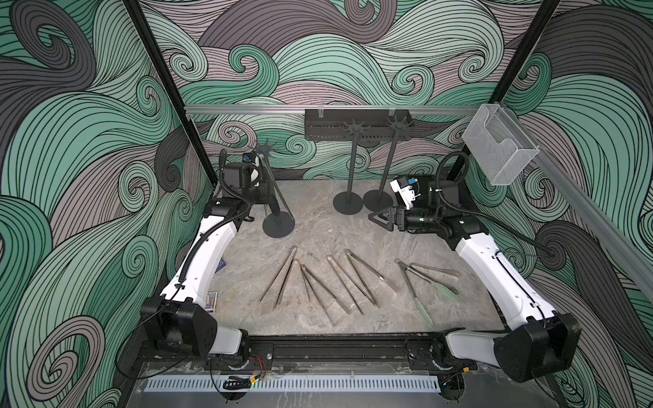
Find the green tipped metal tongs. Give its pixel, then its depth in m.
(446, 292), 0.864 m
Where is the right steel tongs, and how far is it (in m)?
(331, 267), 0.942 m
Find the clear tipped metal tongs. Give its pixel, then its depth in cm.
(431, 268), 93.9 cm
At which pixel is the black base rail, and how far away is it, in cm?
(407, 353), 75.1 cm
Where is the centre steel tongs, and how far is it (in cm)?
(314, 286), 89.6 cm
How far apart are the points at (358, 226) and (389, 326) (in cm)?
40.1
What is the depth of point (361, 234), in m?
1.048
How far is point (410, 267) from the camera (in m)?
0.932
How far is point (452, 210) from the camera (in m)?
0.590
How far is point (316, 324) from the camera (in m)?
0.815
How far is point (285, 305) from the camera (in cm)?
85.5
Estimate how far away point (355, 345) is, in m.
0.778
